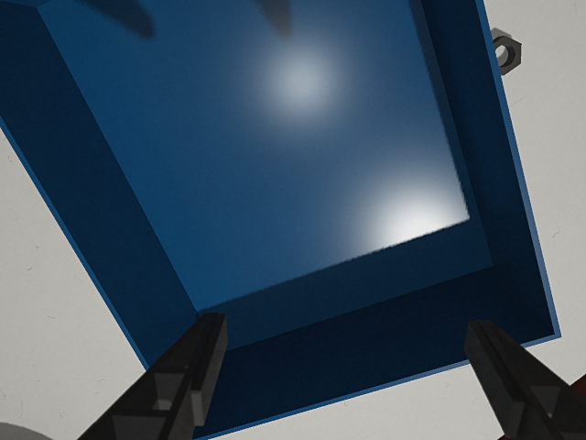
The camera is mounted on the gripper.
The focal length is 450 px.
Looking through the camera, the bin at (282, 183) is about 29.9 centimetres away.
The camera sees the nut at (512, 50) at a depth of 26.4 centimetres.
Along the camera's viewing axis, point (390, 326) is 29.5 centimetres out.
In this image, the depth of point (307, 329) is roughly 33.0 centimetres.
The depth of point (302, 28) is 26.7 centimetres.
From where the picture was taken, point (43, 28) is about 26.7 centimetres away.
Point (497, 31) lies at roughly 26.7 centimetres from the camera.
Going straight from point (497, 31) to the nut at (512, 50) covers 1.5 centimetres.
